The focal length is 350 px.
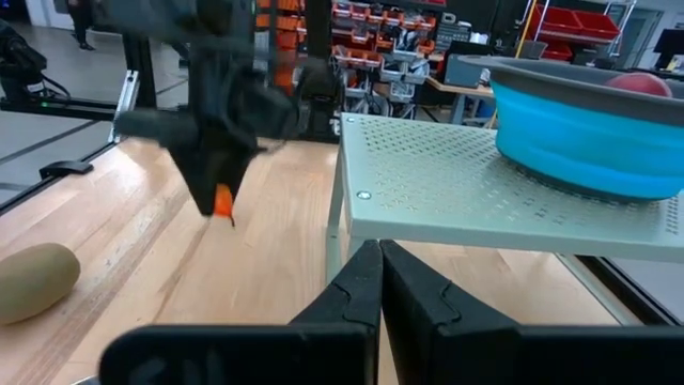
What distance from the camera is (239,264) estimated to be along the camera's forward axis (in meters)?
0.374

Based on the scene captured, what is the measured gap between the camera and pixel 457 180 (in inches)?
10.23

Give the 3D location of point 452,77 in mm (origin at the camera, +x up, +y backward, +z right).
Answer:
(771, -2264, 722)

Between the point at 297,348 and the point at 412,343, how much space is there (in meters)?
0.043

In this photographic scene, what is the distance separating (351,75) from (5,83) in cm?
190.1

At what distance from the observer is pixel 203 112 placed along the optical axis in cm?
29.3

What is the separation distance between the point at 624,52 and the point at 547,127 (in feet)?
19.018

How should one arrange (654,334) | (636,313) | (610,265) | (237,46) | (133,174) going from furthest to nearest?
(133,174) → (610,265) → (636,313) → (237,46) → (654,334)

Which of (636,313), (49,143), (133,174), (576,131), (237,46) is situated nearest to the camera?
(576,131)

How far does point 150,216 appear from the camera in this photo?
435 millimetres

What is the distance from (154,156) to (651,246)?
651 mm

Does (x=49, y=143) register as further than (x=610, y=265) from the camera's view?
Yes

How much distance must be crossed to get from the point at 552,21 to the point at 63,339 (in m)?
4.483

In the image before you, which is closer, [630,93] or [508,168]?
[630,93]

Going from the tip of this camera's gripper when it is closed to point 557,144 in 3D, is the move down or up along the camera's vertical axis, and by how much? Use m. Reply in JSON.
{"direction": "up", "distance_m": 0.054}

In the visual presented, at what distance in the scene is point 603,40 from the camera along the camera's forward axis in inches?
136.71

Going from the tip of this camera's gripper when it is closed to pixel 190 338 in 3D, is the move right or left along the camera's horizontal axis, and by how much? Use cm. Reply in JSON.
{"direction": "left", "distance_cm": 2.6}

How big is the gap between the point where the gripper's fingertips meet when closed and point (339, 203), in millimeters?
337

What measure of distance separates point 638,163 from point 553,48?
4160mm

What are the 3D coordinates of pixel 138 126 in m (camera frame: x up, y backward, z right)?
(0.050, -0.253, -0.151)

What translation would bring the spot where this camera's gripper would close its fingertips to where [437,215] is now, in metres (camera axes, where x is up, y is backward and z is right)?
(0.006, -0.100, 0.047)

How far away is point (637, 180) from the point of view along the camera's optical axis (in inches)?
9.33

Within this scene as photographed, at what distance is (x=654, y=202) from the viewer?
10.58 inches

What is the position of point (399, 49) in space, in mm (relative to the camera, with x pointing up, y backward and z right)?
(928, -2203, 360)

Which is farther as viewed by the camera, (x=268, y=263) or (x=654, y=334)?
(x=268, y=263)

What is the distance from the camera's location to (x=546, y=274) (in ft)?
1.387

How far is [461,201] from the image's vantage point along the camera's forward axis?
229 mm
